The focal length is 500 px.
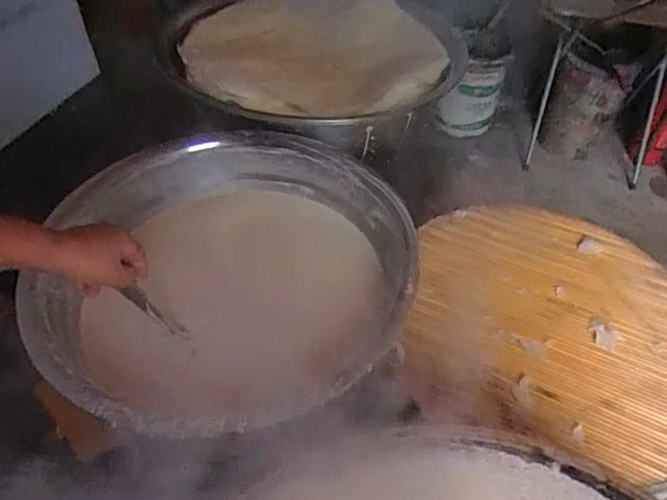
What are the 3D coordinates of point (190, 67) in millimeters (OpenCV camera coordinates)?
(-301, -385, 1066)

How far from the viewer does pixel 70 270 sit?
0.503 meters

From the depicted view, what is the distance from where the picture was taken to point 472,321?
0.841 m

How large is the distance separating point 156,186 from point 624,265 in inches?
34.88

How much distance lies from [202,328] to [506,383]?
47.5cm

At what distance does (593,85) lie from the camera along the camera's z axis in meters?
1.739

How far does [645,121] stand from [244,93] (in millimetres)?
1611

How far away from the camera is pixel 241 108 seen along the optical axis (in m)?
0.937

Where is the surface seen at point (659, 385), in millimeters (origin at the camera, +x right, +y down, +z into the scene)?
(520, 215, 764)

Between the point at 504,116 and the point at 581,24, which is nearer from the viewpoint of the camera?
the point at 581,24

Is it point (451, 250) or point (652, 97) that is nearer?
point (451, 250)

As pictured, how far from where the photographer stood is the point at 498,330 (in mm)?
824

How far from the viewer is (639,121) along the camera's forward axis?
1.821 metres

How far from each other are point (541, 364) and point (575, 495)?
32.6cm

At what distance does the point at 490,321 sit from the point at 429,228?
0.238 metres

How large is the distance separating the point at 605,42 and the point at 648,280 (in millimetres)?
1077

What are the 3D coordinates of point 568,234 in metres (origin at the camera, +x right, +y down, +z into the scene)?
(0.477, -0.031, 0.984)

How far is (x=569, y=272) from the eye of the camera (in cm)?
92.5

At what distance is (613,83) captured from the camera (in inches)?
68.11

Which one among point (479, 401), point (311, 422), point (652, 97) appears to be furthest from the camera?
point (652, 97)

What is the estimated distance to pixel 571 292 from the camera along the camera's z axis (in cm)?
90.0

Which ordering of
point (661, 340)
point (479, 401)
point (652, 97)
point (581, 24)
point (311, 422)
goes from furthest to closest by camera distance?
point (652, 97)
point (581, 24)
point (661, 340)
point (479, 401)
point (311, 422)

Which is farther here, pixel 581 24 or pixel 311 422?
pixel 581 24
